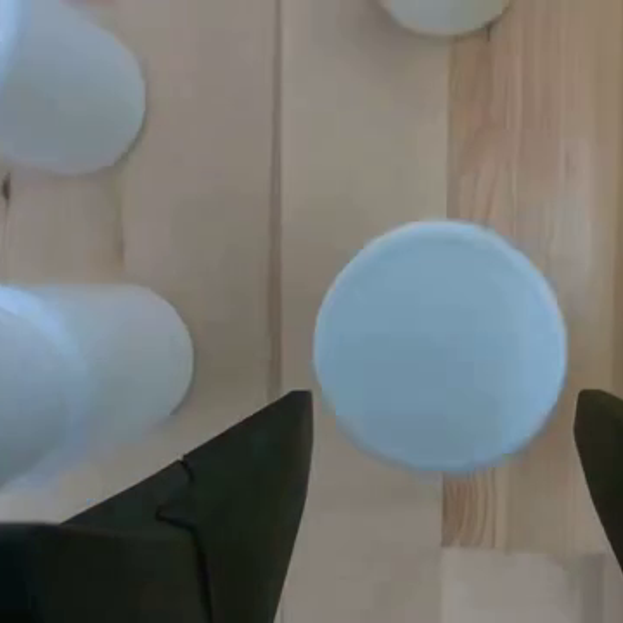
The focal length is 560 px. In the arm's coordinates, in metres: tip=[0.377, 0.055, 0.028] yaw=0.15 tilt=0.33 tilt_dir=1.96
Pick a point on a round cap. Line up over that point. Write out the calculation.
Round cap: at (438, 334)
Going straight down, the gripper lands at: (446, 409)
Offset right in the picture ≈ -0.001 m
Offset up in the picture ≈ 0.017 m
Picture right, in the arm's axes = (cos(yaw), sin(yaw)) = (cos(0.15), sin(0.15)) = (0.989, 0.149)
Picture up, in the arm's axes = (-sin(yaw), cos(yaw)) = (-0.149, 0.989)
Move = offset right × picture right + offset up × picture up = -0.001 × (0.989, 0.149) + 0.017 × (-0.149, 0.989) = (-0.004, 0.017) m
Goal = tip + move = (0.377, 0.055) + (-0.004, 0.017) = (0.373, 0.072) m
Distance to move = √((-0.004)² + 0.017²) = 0.017 m
Lined up to begin with (within 0.02 m)? 0.017 < 0.02, so yes
